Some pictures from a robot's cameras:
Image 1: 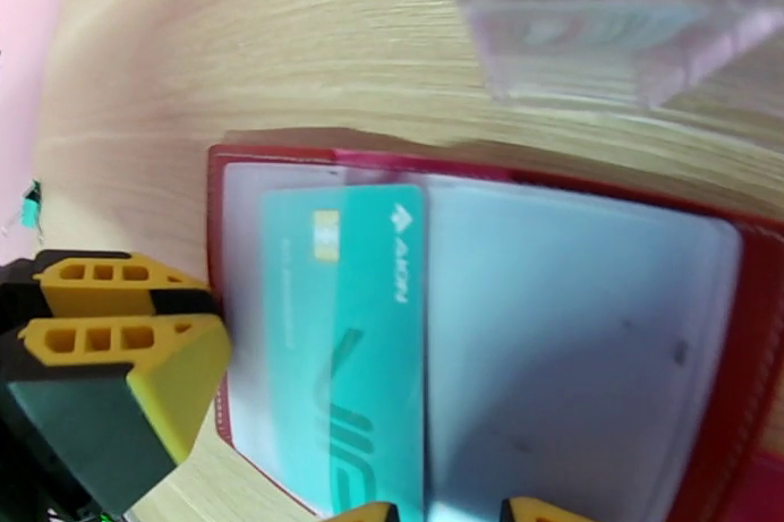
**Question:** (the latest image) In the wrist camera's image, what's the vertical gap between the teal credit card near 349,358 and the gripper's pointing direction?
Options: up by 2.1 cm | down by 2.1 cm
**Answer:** up by 2.1 cm

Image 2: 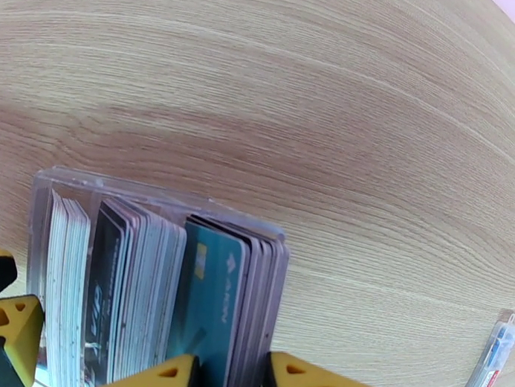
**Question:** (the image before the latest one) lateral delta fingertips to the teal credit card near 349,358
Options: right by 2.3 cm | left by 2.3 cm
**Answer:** left by 2.3 cm

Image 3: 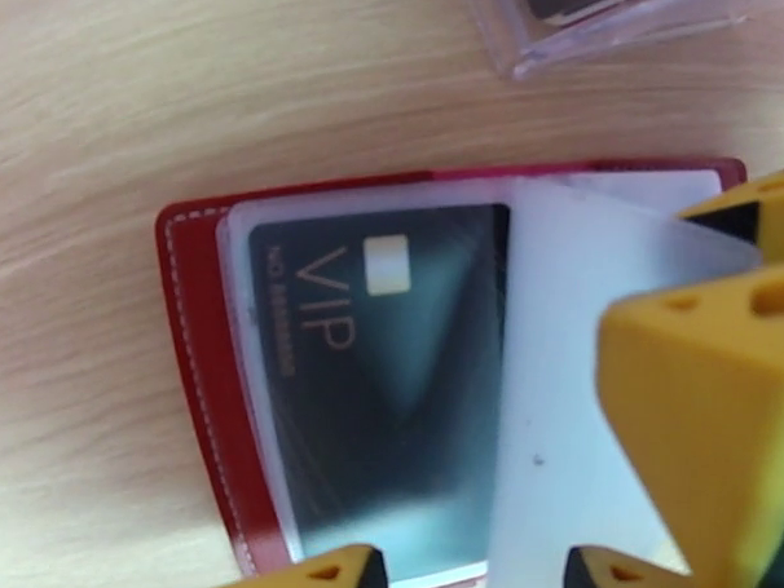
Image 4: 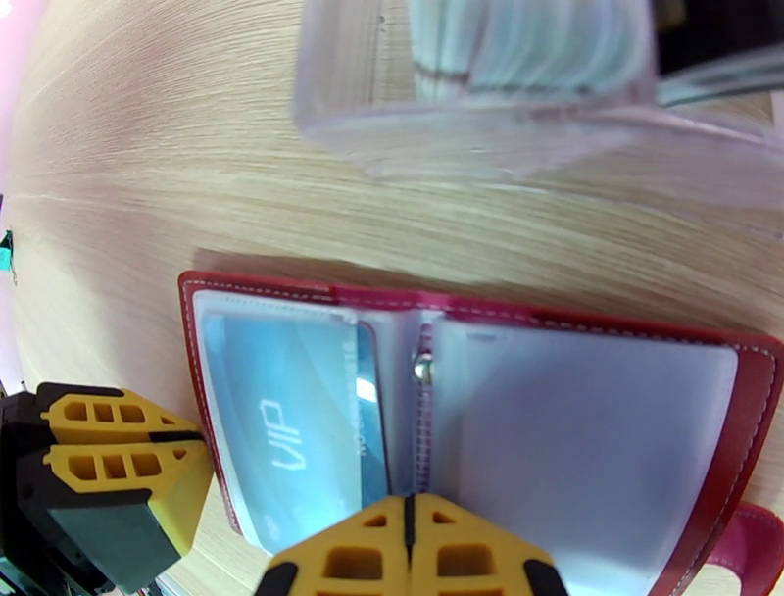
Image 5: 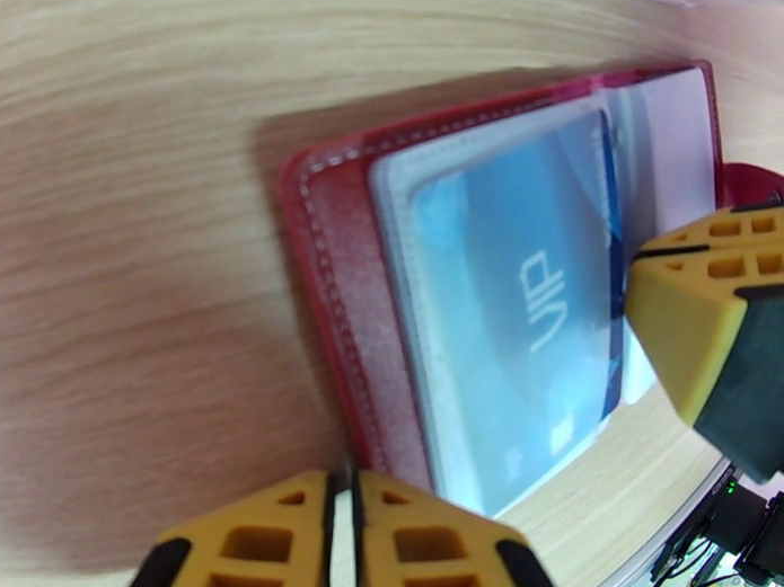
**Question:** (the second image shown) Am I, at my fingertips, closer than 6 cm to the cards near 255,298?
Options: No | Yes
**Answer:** Yes

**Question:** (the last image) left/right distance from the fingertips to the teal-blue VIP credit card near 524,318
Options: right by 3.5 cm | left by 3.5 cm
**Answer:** right by 3.5 cm

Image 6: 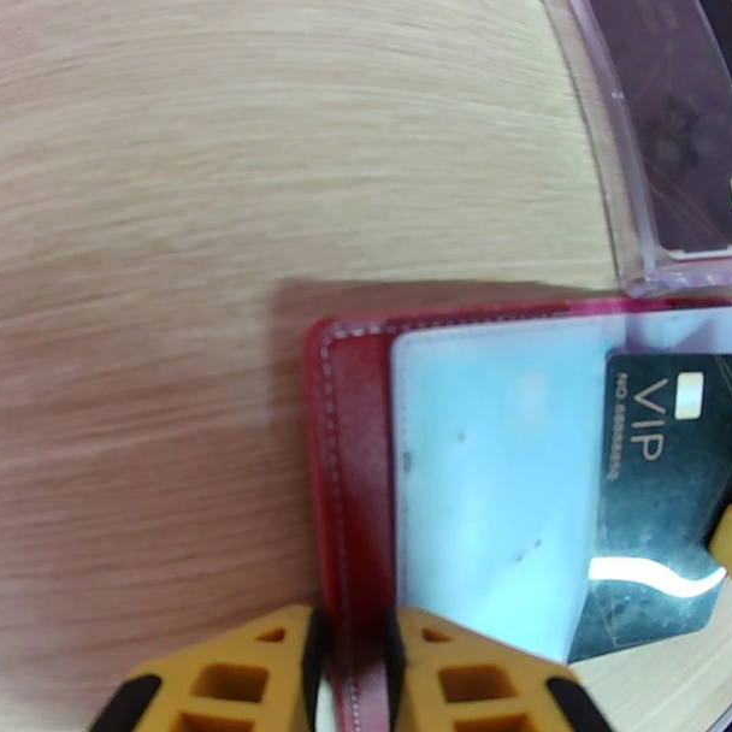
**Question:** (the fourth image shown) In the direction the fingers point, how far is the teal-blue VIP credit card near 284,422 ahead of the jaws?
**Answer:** 1.5 cm

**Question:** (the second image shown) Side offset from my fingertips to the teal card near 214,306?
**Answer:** left by 0.6 cm

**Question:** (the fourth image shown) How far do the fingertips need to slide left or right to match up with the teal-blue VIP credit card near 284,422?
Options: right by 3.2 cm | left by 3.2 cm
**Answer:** left by 3.2 cm

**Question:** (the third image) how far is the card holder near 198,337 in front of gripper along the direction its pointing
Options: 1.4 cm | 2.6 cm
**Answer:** 2.6 cm

